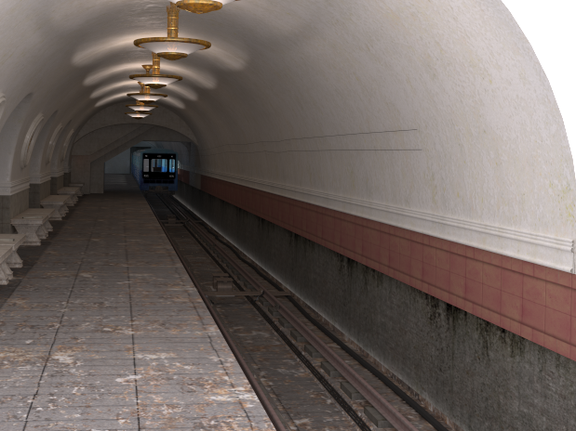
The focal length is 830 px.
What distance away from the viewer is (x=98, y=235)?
709 inches

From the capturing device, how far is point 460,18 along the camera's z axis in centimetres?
701

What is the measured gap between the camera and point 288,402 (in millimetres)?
10159

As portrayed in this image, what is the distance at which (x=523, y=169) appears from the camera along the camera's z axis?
7.26 m

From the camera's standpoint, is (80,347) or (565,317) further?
(80,347)

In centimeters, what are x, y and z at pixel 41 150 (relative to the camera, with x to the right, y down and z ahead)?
(-648, -171, 2127)

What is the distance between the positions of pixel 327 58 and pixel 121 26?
4.04m

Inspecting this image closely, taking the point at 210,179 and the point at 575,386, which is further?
the point at 210,179

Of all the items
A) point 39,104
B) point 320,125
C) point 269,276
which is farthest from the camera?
point 269,276

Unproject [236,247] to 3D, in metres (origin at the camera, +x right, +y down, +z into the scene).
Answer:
(-1.55, 0.96, 24.90)

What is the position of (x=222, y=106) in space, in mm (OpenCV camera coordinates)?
(-1752, -2945, 22047)

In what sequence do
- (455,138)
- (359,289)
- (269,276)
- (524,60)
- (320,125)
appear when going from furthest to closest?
1. (269,276)
2. (320,125)
3. (359,289)
4. (455,138)
5. (524,60)

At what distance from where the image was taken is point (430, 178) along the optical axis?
9434 mm

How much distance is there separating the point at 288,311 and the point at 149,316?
5126mm

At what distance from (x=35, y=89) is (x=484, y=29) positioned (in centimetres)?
956

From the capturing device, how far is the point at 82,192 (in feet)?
114

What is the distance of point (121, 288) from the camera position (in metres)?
11.1

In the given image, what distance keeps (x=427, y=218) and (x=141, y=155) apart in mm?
38352

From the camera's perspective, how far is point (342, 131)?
490 inches

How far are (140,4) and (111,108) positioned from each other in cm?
2296

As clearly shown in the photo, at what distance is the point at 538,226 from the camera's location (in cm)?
714

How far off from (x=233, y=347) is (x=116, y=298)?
192 centimetres

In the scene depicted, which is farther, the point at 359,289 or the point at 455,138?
the point at 359,289
